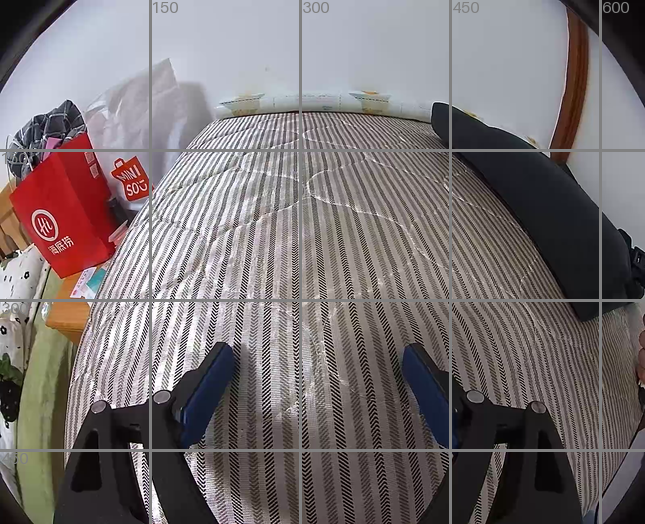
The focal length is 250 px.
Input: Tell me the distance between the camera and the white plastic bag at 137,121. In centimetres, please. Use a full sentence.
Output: In this image, the depth of the white plastic bag at 137,121 is roughly 27.8 cm.
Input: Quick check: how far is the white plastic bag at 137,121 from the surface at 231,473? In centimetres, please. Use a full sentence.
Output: Going straight from the white plastic bag at 137,121 to the surface at 231,473 covers 49.3 cm.
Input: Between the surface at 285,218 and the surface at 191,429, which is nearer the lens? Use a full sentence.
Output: Of the surface at 191,429 and the surface at 285,218, the lower depth value goes to the surface at 191,429.
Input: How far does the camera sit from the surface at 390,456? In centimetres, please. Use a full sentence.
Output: The depth of the surface at 390,456 is 8.5 cm.
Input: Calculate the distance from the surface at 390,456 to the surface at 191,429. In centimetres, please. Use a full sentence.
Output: Between the surface at 390,456 and the surface at 191,429, the distance is 8.2 cm.
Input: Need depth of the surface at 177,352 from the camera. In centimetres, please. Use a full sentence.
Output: In camera coordinates, the surface at 177,352 has a depth of 11.3 cm.
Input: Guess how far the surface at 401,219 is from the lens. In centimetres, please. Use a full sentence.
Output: Seen from the camera, the surface at 401,219 lies at a depth of 18.4 cm.
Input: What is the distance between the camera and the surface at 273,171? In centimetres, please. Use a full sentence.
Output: The photo places the surface at 273,171 at a depth of 23.2 cm.
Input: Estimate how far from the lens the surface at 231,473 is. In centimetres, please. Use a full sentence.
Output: The surface at 231,473 lies at roughly 7.8 cm from the camera.
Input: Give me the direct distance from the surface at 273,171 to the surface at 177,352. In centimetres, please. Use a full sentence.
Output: The segment joining the surface at 273,171 and the surface at 177,352 has a length of 19.2 cm.
